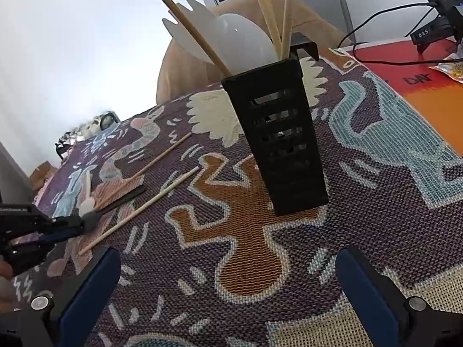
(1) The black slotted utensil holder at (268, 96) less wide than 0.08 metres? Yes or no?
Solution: Yes
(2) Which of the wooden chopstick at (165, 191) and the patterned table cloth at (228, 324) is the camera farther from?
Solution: The more distant is the wooden chopstick.
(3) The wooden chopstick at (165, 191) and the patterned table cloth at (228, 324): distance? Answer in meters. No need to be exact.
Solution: That's roughly 0.18 metres.
